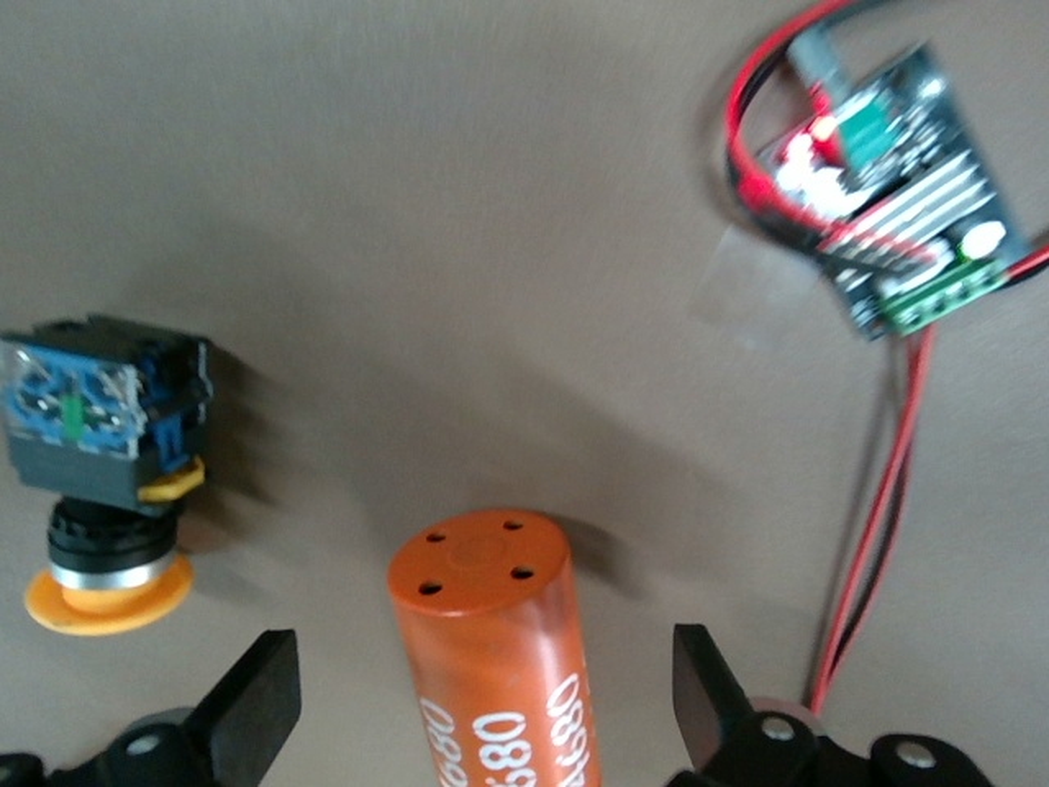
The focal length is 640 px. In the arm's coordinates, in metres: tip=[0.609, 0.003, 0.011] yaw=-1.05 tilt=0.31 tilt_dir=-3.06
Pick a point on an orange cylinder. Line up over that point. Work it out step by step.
Orange cylinder: pixel (492, 648)
Going straight down, the gripper lands at: (489, 641)
Error right in the image ≈ 0.005 m
Error up in the image ≈ 0.015 m
Image right, in the arm's axes = (cos(yaw), sin(yaw)) = (cos(-1.05), sin(-1.05)) = (0.498, -0.867)
Image up, in the arm's axes = (-sin(yaw), cos(yaw)) = (0.867, 0.498)
Move = error right × image right + error up × image up = 0.005 × (0.498, -0.867) + 0.015 × (0.867, 0.498) = (0.015, 0.003) m
Goal = tip + move = (0.609, 0.003) + (0.015, 0.003) = (0.624, 0.006) m
Distance to move = √(0.015² + 0.003²) = 0.015 m
Already lined up (within 0.02 m)? 0.015 < 0.02, so yes
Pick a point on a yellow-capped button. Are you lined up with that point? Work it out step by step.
Yellow-capped button: pixel (102, 468)
Going straight down, the gripper lands at: (489, 641)
Error right in the image ≈ -0.094 m
Error up in the image ≈ 0.048 m
Image right, in the arm's axes = (cos(yaw), sin(yaw)) = (cos(-1.05), sin(-1.05)) = (0.498, -0.867)
Image up, in the arm's axes = (-sin(yaw), cos(yaw)) = (0.867, 0.498)
Move = error right × image right + error up × image up = -0.094 × (0.498, -0.867) + 0.048 × (0.867, 0.498) = (-0.005, 0.105) m
Goal = tip + move = (0.609, 0.003) + (-0.005, 0.105) = (0.604, 0.108) m
Distance to move = √((-0.005)² + 0.105²) = 0.105 m
Lined up (within 0.02 m)? 0.105 ≥ 0.02, so no
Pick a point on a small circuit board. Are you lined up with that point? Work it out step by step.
Small circuit board: pixel (910, 205)
Going straight down, the gripper lands at: (489, 641)
Error right in the image ≈ 0.087 m
Error up in the image ≈ 0.107 m
Image right, in the arm's axes = (cos(yaw), sin(yaw)) = (cos(-1.05), sin(-1.05)) = (0.498, -0.867)
Image up, in the arm's axes = (-sin(yaw), cos(yaw)) = (0.867, 0.498)
Move = error right × image right + error up × image up = 0.087 × (0.498, -0.867) + 0.107 × (0.867, 0.498) = (0.136, -0.022) m
Goal = tip + move = (0.609, 0.003) + (0.136, -0.022) = (0.745, -0.019) m
Distance to move = √(0.136² + (-0.022)²) = 0.138 m
Lined up (within 0.02 m)? 0.138 ≥ 0.02, so no
